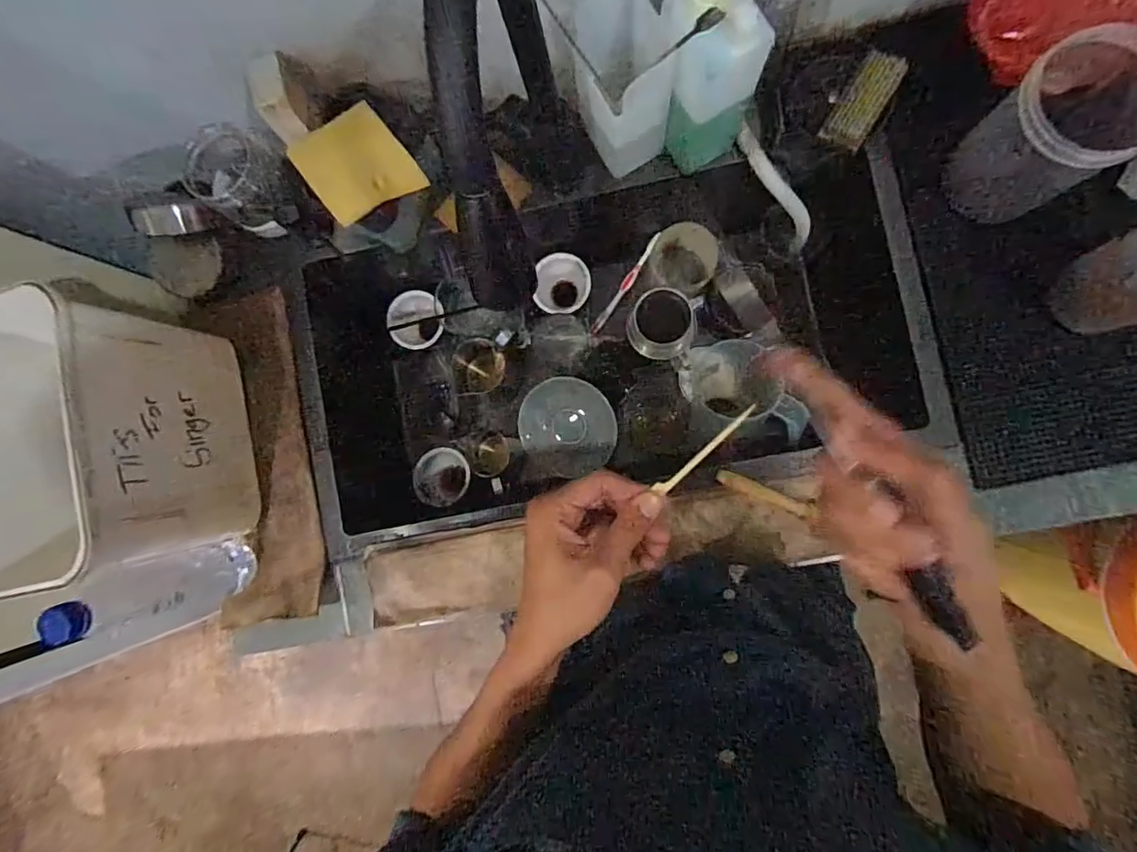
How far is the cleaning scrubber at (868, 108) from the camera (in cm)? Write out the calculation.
Edges: (892, 55), (835, 145)
Real size ≈ 11.6 cm
Apparent size = √((892 - 835)² + (145 - 55)²) = 107 px
Focal length ≈ 540 px
Distance = focal length · real size / apparent size = 540 · 11.6 / 107 = 58.5 cm
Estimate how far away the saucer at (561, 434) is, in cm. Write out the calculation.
Edges: (567, 376), (567, 479)
Real size ≈ 15.5 cm
Apparent size = 479 - 376 = 103 px
Distance = focal length · real size / apparent size = 540 · 15.5 / 103 = 81.3 cm
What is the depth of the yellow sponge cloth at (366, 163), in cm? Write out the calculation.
Edges: (336, 117), (396, 199)
Real size ≈ 10.2 cm
Apparent size = √((396 - 336)² + (199 - 117)²) = 102 px
Distance = focal length · real size / apparent size = 540 · 10.2 / 102 = 54.0 cm
